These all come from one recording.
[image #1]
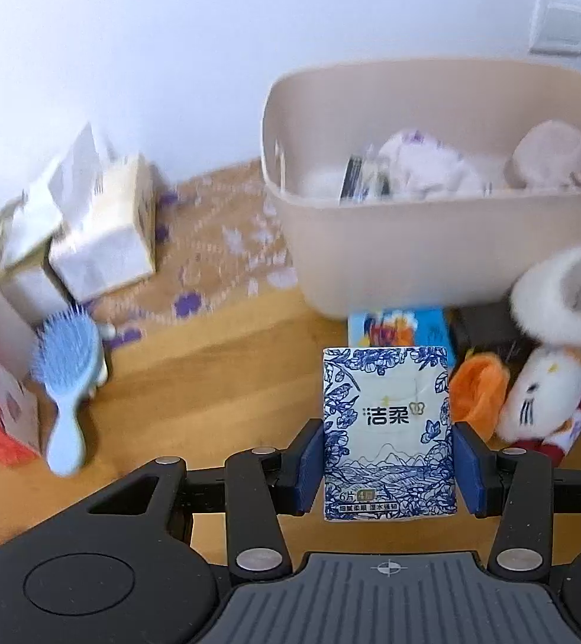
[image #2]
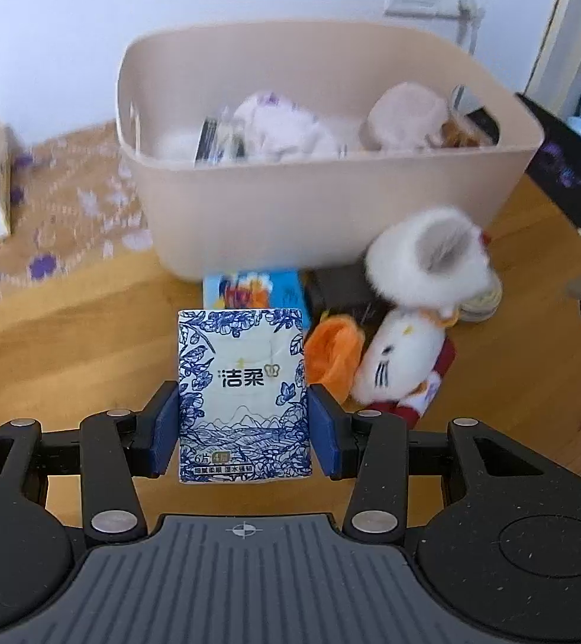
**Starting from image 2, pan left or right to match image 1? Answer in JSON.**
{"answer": "left"}

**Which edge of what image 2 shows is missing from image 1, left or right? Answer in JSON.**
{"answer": "right"}

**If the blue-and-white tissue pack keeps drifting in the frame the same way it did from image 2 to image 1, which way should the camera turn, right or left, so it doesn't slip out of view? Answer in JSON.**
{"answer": "right"}

